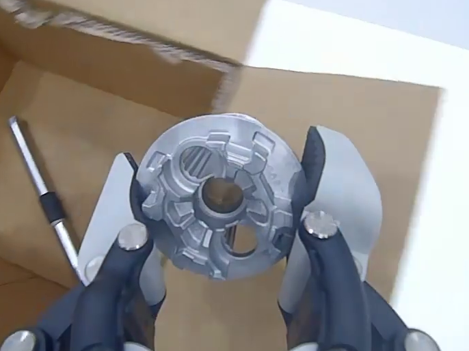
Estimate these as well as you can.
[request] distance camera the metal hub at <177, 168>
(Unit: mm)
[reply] 113mm
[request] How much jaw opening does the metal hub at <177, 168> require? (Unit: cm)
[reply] 5.1cm
